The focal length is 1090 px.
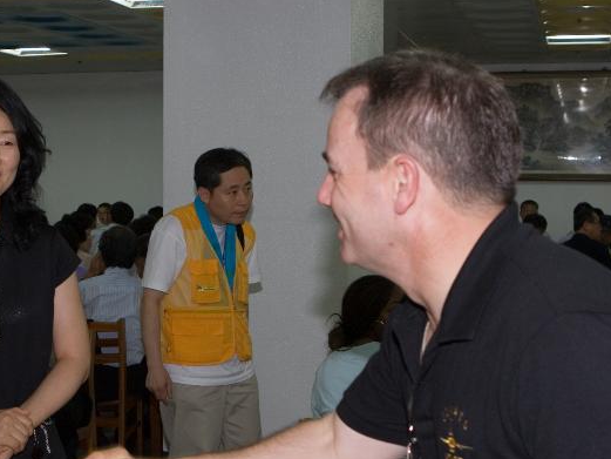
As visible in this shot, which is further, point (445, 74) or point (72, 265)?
point (72, 265)

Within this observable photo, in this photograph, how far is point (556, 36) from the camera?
11.7 metres

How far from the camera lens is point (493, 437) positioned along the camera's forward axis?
130 centimetres

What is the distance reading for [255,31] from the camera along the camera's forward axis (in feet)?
20.5

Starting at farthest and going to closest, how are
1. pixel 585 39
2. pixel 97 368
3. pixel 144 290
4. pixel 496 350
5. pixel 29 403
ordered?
pixel 585 39 > pixel 97 368 > pixel 144 290 > pixel 29 403 > pixel 496 350

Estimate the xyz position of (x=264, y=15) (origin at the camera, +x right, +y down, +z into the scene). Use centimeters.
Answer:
(-24, -120, 623)

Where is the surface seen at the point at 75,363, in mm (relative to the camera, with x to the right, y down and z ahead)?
(-583, 339, 2731)

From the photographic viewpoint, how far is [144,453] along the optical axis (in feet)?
21.4

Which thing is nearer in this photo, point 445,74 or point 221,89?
point 445,74

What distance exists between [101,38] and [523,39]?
449 cm

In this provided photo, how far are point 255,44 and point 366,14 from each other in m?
0.74

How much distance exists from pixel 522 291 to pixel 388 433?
0.52 m

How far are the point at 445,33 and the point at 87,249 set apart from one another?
438 centimetres

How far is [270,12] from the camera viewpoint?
6.22m

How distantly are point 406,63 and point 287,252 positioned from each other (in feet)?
15.9

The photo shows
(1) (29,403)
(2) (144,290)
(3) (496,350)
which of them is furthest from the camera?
(2) (144,290)

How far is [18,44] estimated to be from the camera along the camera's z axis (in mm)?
12004

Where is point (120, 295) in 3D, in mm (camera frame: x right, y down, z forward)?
(-1076, 381, 6276)

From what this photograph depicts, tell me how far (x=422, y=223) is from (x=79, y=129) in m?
14.4

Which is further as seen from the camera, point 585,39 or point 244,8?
point 585,39

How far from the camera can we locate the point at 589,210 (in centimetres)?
899

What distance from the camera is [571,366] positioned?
3.99 feet

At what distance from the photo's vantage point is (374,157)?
1.40m
